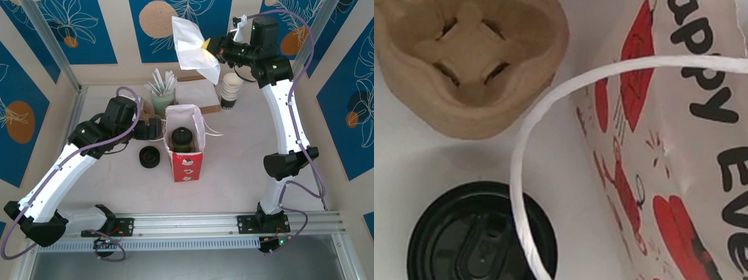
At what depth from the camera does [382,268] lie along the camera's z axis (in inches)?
14.93

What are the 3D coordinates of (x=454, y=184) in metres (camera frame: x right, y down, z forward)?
(-0.076, 0.031, 0.396)

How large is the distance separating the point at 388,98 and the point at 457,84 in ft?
0.239

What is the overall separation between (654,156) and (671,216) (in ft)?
0.094

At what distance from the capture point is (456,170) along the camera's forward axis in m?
0.399

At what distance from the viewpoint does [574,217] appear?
0.401m

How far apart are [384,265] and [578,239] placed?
0.134 meters

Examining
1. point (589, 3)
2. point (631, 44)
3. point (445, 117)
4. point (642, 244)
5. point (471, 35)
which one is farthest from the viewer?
point (589, 3)

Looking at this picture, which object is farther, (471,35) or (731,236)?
(471,35)

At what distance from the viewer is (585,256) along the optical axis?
0.397 meters

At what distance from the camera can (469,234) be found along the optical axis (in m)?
0.351

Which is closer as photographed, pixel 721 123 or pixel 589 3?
pixel 721 123

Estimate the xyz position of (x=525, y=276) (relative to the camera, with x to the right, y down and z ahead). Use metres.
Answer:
(-0.022, 0.086, 0.354)

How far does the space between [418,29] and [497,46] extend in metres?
0.054

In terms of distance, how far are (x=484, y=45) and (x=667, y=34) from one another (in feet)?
0.663

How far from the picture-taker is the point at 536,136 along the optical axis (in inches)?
16.15

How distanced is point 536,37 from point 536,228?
12.5 centimetres

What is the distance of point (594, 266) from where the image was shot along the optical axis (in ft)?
1.299

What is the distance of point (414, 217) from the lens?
1.273 feet

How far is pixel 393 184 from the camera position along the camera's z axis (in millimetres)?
392

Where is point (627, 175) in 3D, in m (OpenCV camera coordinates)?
(0.033, 0.017, 0.267)

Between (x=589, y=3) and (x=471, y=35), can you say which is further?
(x=589, y=3)

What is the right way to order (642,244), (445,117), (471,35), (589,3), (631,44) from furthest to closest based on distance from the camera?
(589,3) > (471,35) > (445,117) > (642,244) > (631,44)
